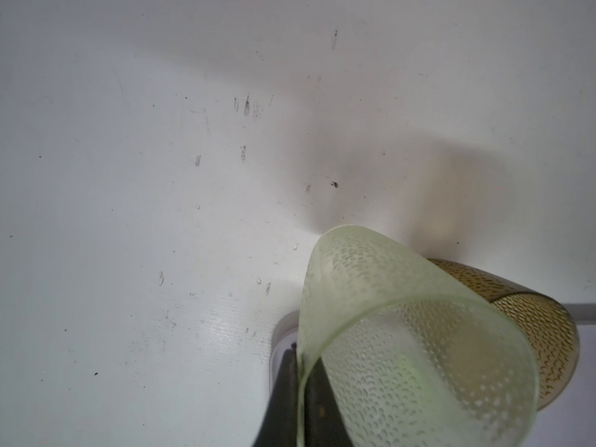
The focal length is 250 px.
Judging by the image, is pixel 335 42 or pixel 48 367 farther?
pixel 48 367

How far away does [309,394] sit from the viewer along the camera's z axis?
73 millimetres

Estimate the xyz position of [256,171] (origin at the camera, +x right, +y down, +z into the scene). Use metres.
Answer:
(-0.035, -0.043, 0.217)

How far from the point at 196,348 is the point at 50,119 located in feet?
0.734

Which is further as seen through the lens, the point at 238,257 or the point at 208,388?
the point at 208,388

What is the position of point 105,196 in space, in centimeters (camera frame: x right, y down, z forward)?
(-16.6, -2.2, 21.8)

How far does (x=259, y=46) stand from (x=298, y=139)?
0.075 metres

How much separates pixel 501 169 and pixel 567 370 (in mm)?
146

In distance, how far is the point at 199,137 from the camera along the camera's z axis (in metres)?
0.211

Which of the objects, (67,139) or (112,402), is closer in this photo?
(67,139)

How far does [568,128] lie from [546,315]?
16.6cm

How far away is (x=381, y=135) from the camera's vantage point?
214 mm

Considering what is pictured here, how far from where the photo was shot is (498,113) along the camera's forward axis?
21.2cm

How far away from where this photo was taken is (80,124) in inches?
8.18

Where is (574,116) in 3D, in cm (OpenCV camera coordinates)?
(23.9, -8.7, 21.4)

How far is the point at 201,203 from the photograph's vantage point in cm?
22.1

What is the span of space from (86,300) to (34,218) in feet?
0.262

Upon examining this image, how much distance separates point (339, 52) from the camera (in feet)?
0.663

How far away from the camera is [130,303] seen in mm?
236

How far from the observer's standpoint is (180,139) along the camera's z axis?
0.694ft

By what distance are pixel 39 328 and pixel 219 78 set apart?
272mm
